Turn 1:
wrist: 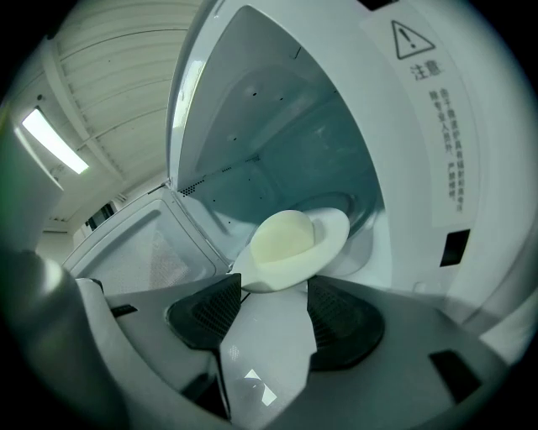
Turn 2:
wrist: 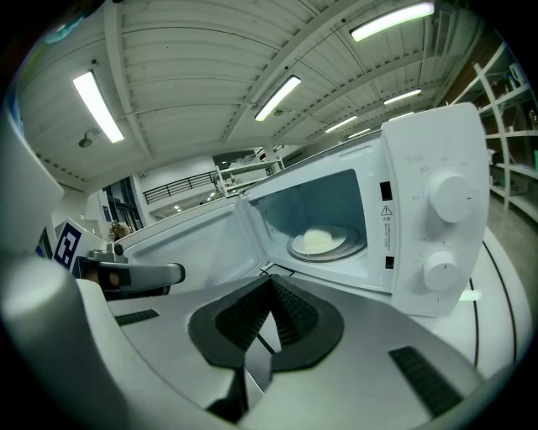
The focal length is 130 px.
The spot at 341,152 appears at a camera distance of 0.137 m.
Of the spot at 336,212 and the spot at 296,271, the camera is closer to the spot at 296,271.
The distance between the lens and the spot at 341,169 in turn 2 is 0.147 m.
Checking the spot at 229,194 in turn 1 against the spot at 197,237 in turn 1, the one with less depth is the spot at 197,237 in turn 1.
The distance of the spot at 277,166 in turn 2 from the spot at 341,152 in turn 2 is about 4.434 m.
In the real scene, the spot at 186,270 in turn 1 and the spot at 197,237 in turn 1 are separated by 0.074 m, point to point.
